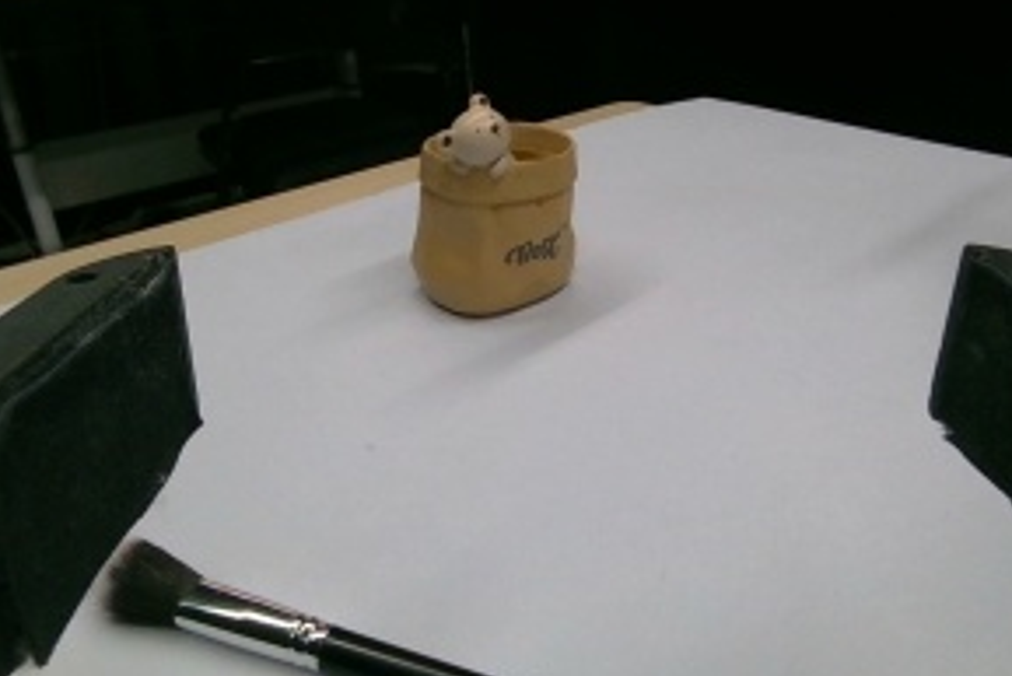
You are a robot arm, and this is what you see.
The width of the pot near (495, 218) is 8 centimeters.
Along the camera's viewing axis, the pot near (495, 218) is 35 centimeters out.
